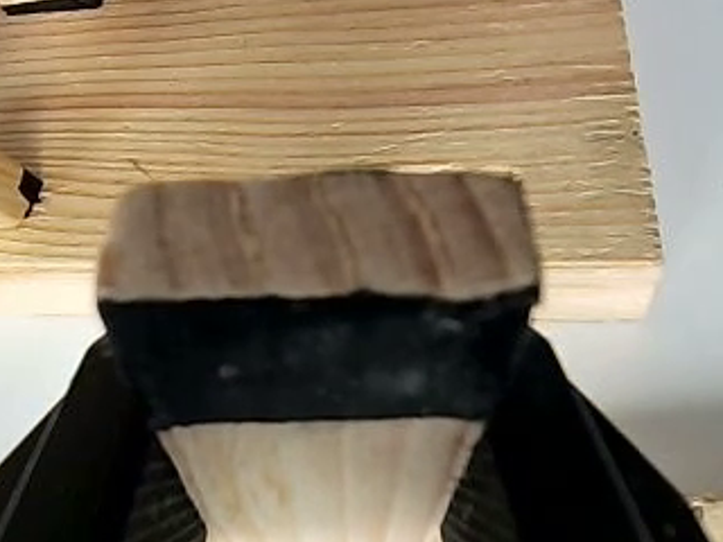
Say how far point (269,127) is from point (73,258). (in meters) -> 0.063 m
depth from camera for point (73,258)
(in meters) -> 0.172 m
Tell me by how much point (184,138) is farther from the camera than point (604,272). (in meters) -> 0.026 m
Is point (231,62) further back in the scene than point (450,493)? Return a boolean. -> true
Give the depth of point (206,5) relative to the camera. (in meters) -> 0.212 m
Tell me how far into the scene point (269,127) sits, measured from the camera. (in meters) -> 0.186 m
need distance point (184,138) to point (604,272)
(in meters) -> 0.114 m
